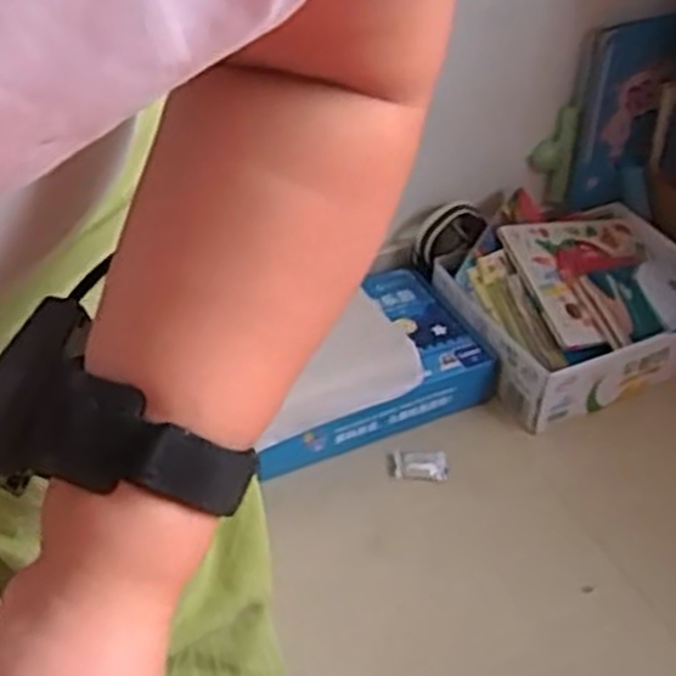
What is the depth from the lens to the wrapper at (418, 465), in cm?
120.5
